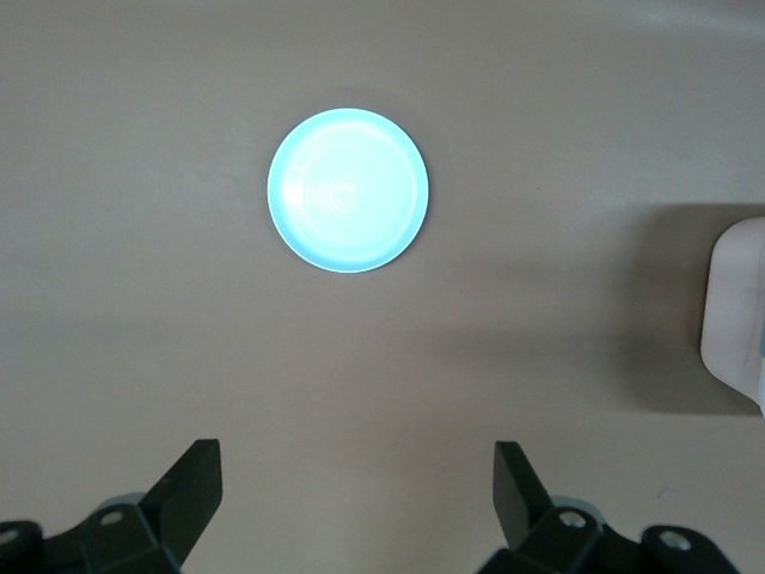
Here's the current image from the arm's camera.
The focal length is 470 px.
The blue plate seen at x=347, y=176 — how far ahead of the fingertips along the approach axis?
The approach-axis offset between the TCP and the blue plate seen at x=347, y=176 is 39.2 centimetres.
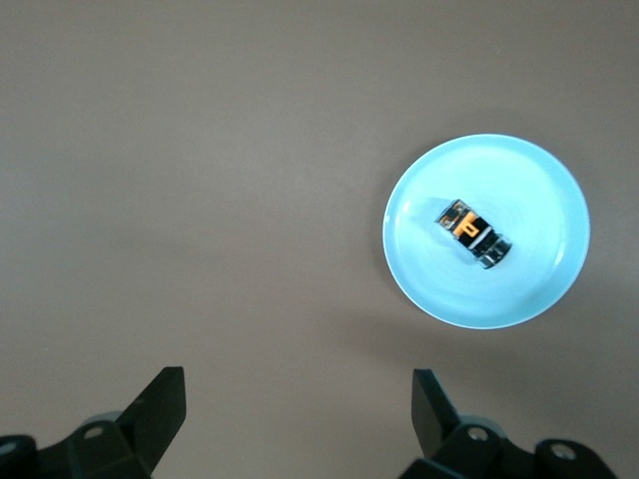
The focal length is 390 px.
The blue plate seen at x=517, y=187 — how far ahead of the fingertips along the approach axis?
The approach-axis offset between the TCP and the blue plate seen at x=517, y=187 is 21.6 centimetres.
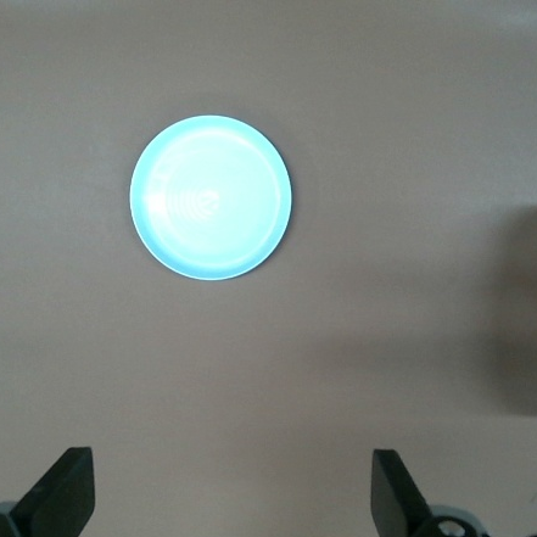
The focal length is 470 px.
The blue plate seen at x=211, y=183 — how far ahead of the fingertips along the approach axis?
The approach-axis offset between the TCP and the blue plate seen at x=211, y=183 is 40.0 centimetres.
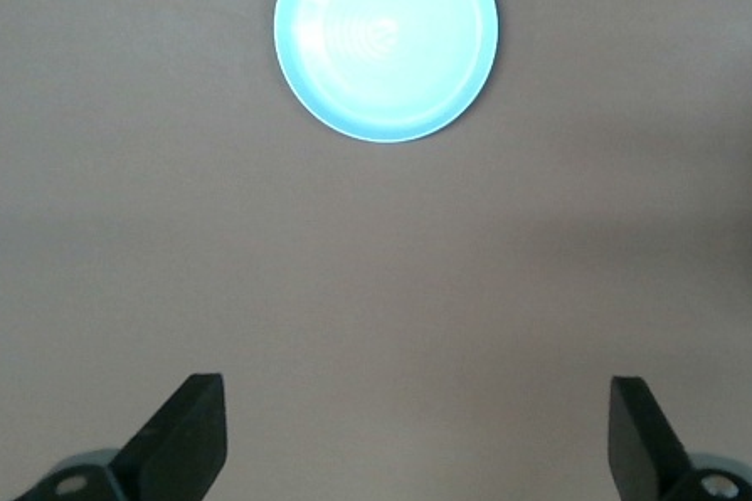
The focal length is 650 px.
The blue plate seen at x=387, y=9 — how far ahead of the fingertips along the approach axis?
The approach-axis offset between the TCP and the blue plate seen at x=387, y=9 is 39.7 centimetres.
